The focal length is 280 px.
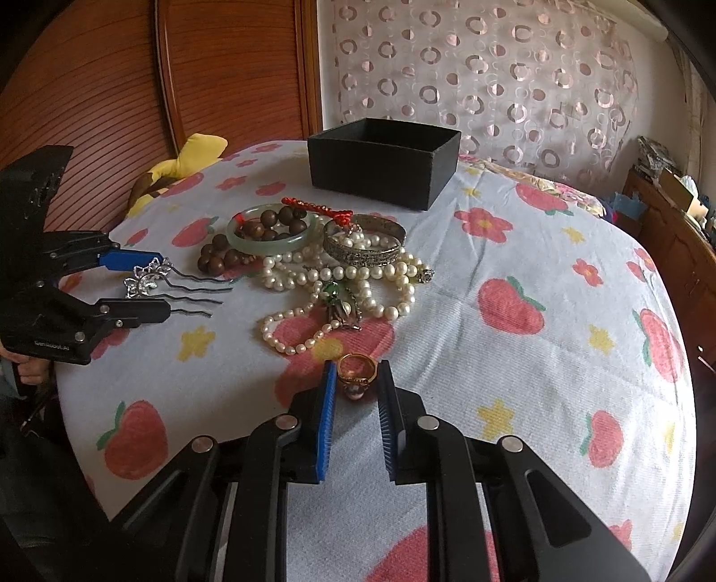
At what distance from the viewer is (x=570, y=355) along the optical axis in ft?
0.423

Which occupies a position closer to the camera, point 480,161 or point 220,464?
point 220,464

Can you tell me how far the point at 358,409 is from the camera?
0.119 metres

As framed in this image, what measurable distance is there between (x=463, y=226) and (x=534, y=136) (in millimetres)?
1945

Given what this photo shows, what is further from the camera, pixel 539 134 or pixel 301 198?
pixel 539 134

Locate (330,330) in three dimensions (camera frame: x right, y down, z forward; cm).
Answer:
(-1.4, 1.6, 14.8)

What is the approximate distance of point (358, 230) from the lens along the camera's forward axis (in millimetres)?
186

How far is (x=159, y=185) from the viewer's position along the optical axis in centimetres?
55.6

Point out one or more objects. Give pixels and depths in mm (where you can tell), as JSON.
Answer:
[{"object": "silver bangle", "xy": [364, 255]}, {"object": "open black box", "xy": [381, 166], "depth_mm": 219}, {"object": "jade bangle", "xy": [269, 244]}, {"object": "gold ring", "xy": [356, 367]}, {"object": "pearl necklace", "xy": [358, 278]}, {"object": "comb", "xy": [148, 280], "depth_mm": 175}]

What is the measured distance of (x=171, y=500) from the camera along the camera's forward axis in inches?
1.77

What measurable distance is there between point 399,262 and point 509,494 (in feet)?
0.460

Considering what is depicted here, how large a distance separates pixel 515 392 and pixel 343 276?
11.9cm

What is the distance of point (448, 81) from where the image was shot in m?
1.385

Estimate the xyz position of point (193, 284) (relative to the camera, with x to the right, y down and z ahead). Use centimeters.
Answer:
(-12.2, -1.3, 18.0)

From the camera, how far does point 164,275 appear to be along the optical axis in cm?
18.8

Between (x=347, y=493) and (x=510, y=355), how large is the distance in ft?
0.356

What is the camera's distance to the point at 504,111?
1356 mm

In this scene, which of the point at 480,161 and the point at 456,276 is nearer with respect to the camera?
the point at 456,276
